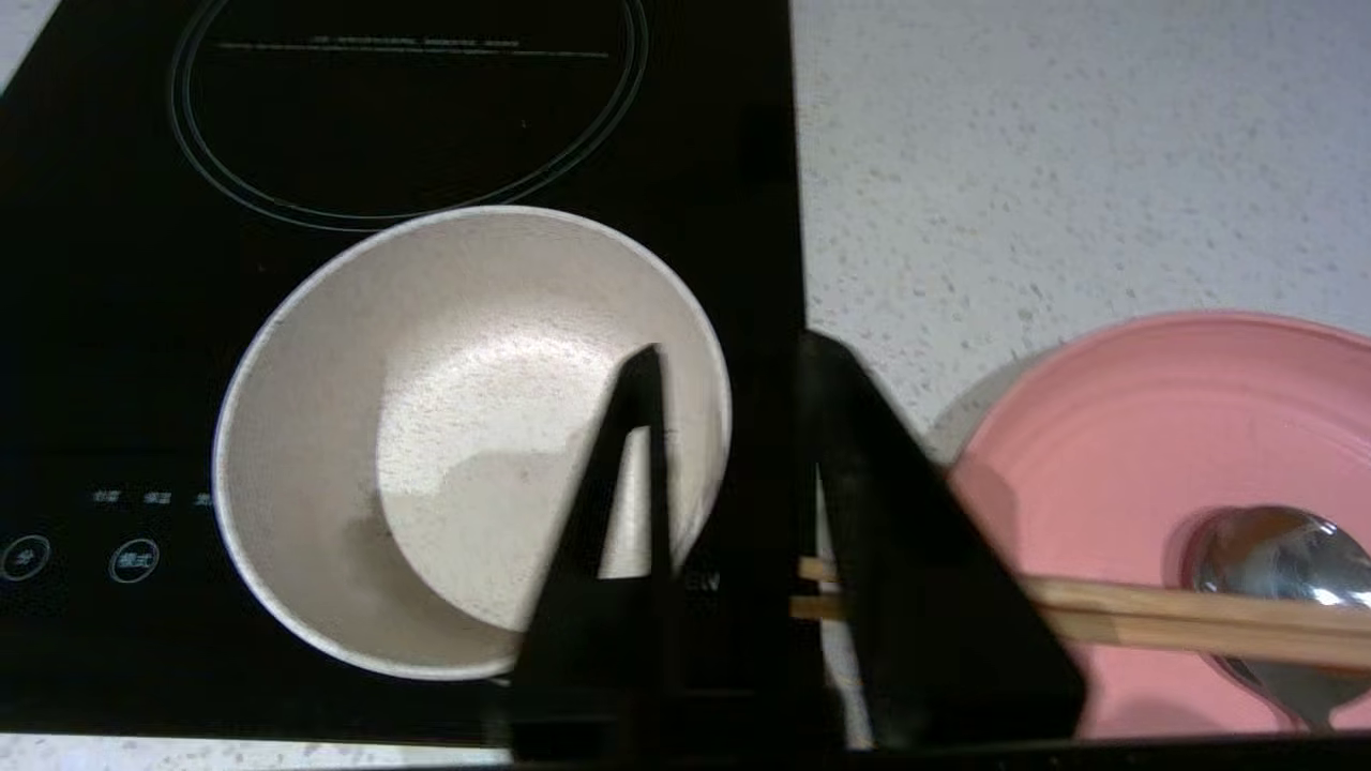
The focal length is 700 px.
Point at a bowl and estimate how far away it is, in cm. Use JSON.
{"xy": [471, 439], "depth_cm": 20.9}
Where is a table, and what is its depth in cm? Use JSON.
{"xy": [1071, 161], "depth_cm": 26.8}
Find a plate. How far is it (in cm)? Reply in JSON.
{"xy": [1157, 483], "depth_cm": 20.3}
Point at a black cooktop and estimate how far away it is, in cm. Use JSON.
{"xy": [162, 322], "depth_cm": 23.5}
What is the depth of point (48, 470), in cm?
21.1
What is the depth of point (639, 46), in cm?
29.1
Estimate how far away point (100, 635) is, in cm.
18.9
